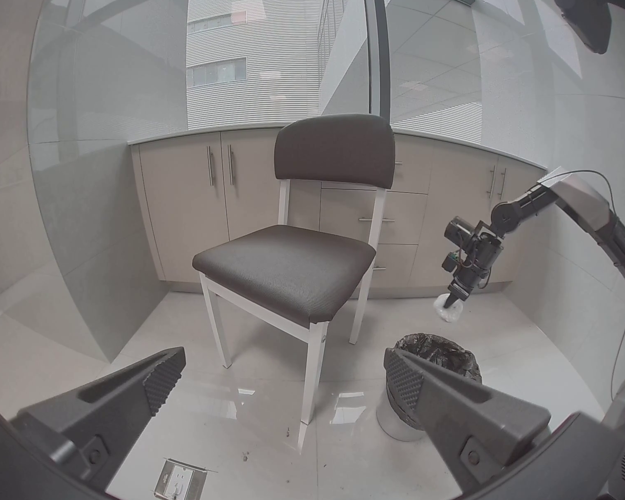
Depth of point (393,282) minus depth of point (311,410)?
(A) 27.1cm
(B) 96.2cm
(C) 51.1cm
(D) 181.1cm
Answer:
(C)
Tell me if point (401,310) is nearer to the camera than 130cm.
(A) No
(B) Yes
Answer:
(B)
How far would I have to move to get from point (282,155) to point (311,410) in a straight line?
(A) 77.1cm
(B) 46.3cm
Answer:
(A)
